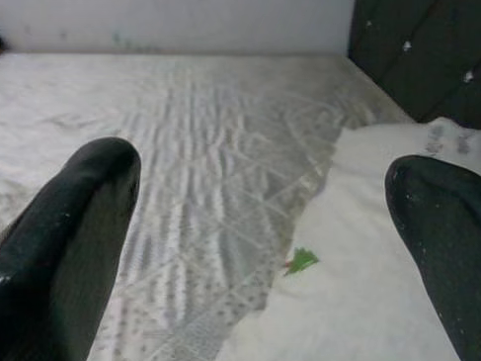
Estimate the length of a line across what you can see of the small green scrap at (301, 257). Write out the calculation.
True size: about 3.5 cm
Edge pixels: (286, 266), (311, 252)
Apparent size = sqrt((311 - 286)^2 + (266 - 252)^2) = 29 px
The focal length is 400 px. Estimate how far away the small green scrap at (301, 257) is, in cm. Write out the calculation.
Distance = focal length * true size / apparent size = 400 * 3.5 / 29 = 48.3 cm
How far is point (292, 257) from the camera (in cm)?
49.0
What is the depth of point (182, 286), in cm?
56.7
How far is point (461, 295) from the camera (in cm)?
7.5
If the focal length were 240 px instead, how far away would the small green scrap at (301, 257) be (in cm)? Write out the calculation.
Distance = focal length * true size / apparent size = 240 * 3.5 / 29 = 29.0 cm
